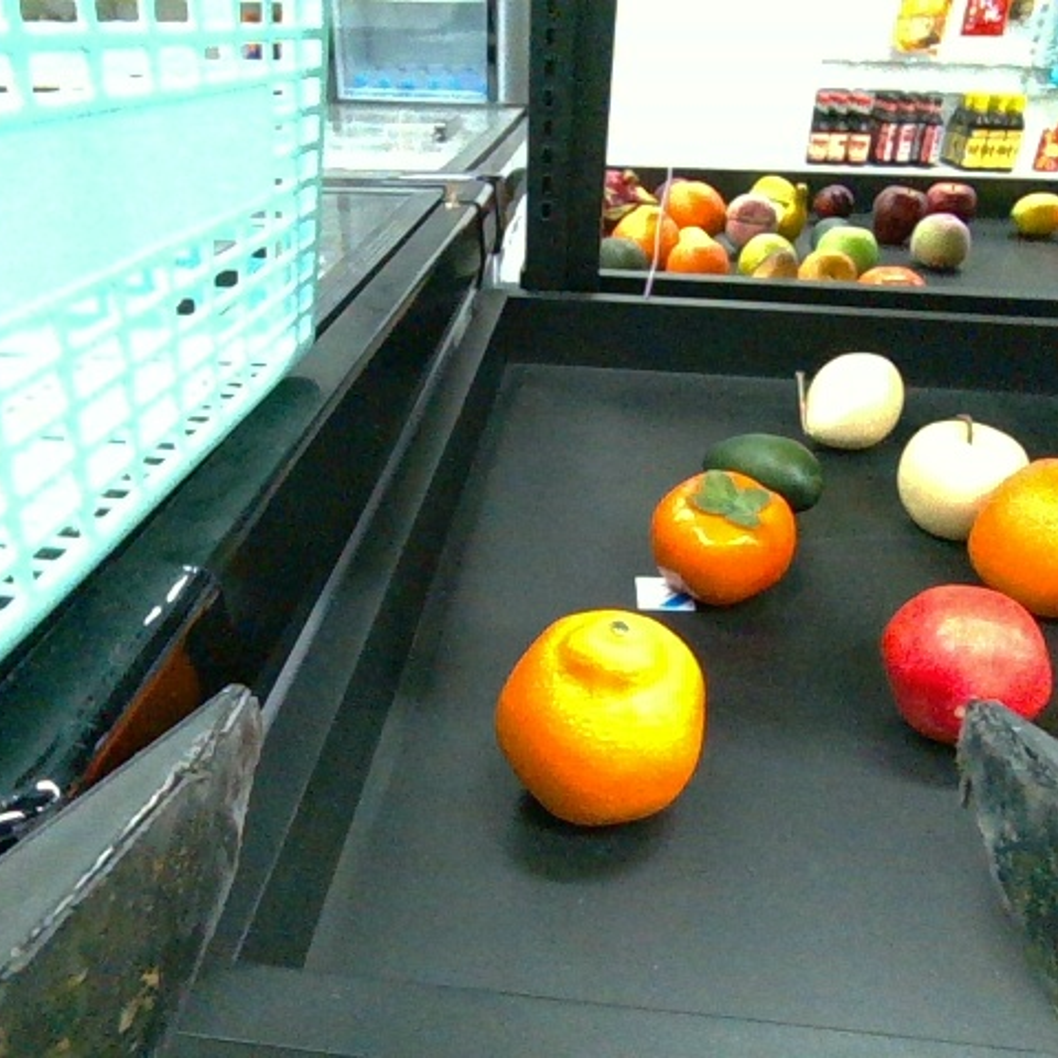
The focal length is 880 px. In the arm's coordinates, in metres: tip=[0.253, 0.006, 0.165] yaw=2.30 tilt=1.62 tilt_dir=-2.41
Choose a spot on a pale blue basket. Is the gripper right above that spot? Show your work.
Pale blue basket: at (47, 331)
Spot straight below the gripper: below the image
Offset right in the image ~ -0.138 m
Offset up in the image ~ 0.154 m
Image right, in the arm's axes = (cos(yaw), sin(yaw)) = (cos(2.30), sin(2.30)) = (-0.666, 0.746)
Image up, in the arm's axes = (-sin(yaw), cos(yaw)) = (-0.746, -0.666)
Move = offset right * image right + offset up * image up = -0.138 * (-0.666, 0.746) + 0.154 * (-0.746, -0.666) = (-0.023, -0.206) m
New position = tip + move = (0.253, 0.006) + (-0.023, -0.206) = (0.230, -0.200) m
Length of the move = sqrt((-0.023)**2 + (-0.206)**2) = 0.207 m
Lined up (within 0.02 m)? 0.207 >= 0.02, so no
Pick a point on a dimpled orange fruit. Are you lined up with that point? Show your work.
Dimpled orange fruit: at (600, 717)
Spot straight below the gripper: below the image
Offset right in the image ~ 0.028 m
Offset up in the image ~ 0.225 m
Image right, in the arm's axes = (cos(yaw), sin(yaw)) = (cos(2.30), sin(2.30)) = (-0.666, 0.746)
Image up, in the arm's axes = (-sin(yaw), cos(yaw)) = (-0.746, -0.666)
Move = offset right * image right + offset up * image up = 0.028 * (-0.666, 0.746) + 0.225 * (-0.746, -0.666) = (-0.186, -0.129) m
New position = tip + move = (0.253, 0.006) + (-0.186, -0.129) = (0.067, -0.123) m
Length of the move = sqrt((-0.186)**2 + (-0.129)**2) = 0.226 m
Lined up (within 0.02 m)? 0.226 >= 0.02, so no
